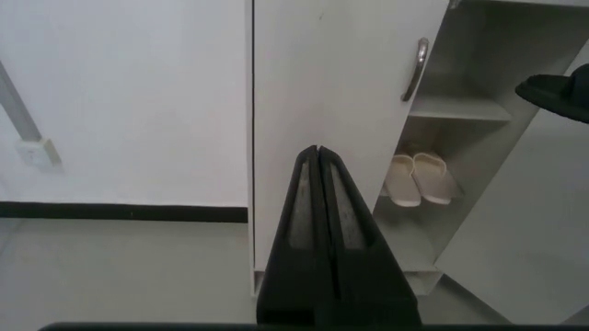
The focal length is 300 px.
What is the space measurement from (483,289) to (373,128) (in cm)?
34.9

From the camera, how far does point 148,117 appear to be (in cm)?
50.4

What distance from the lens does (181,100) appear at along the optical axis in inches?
19.22

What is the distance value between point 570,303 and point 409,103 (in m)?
0.347

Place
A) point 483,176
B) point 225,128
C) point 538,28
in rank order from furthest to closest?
point 225,128 → point 483,176 → point 538,28

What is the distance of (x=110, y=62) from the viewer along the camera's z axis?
0.448 meters

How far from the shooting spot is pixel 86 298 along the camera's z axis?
20.85 inches

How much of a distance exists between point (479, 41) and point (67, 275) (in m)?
0.803

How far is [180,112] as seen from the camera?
0.501m

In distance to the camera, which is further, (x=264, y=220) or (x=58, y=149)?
(x=58, y=149)

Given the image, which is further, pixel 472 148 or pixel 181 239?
pixel 181 239

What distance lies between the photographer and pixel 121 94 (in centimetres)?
47.7

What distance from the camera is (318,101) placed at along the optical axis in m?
0.297

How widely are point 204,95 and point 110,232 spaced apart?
0.370m

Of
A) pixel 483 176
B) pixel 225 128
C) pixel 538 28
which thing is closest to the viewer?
pixel 538 28

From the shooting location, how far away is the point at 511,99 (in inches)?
15.01

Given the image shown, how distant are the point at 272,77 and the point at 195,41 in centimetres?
22.2

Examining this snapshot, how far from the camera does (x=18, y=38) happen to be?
1.386 feet

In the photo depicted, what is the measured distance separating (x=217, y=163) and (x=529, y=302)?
1.761 ft

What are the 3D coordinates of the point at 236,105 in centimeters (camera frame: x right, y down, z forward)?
(-9.3, -10.6, 49.4)

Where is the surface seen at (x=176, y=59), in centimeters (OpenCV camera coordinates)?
(-17.3, -16.4, 44.8)

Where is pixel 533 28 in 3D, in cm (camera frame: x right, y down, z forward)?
(28.1, -16.6, 35.2)

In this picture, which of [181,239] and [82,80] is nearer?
[82,80]
